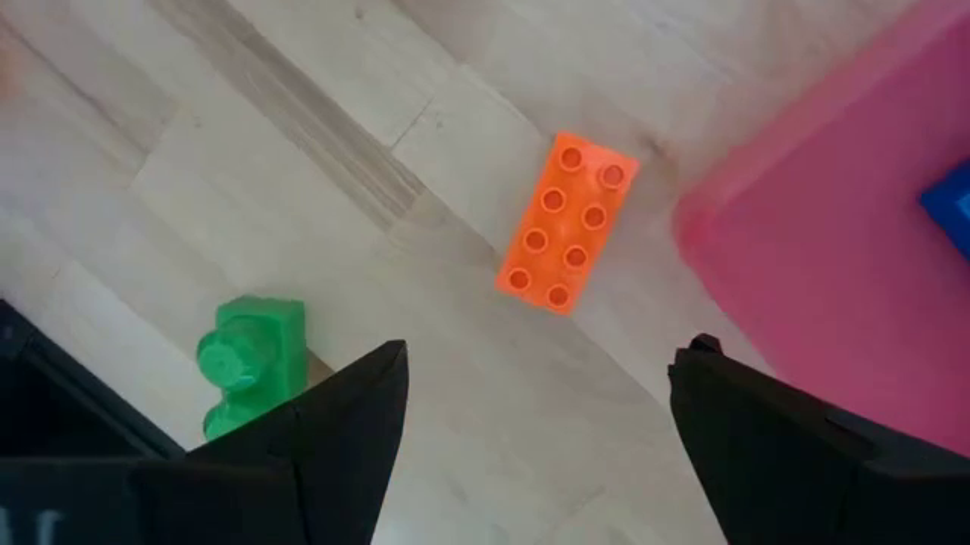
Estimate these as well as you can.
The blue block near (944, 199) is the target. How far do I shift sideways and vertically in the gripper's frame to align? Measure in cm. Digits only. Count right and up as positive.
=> [+15.1, +2.0]
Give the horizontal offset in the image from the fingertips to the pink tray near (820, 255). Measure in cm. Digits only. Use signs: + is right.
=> +12.1
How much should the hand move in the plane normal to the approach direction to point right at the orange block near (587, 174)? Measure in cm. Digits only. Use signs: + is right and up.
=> [+2.6, +2.7]
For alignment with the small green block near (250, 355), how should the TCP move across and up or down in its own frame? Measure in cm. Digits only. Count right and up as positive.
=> [-10.4, -4.2]
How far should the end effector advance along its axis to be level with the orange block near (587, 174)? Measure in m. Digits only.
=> 0.082
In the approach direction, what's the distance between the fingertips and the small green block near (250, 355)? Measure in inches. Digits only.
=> 2.9
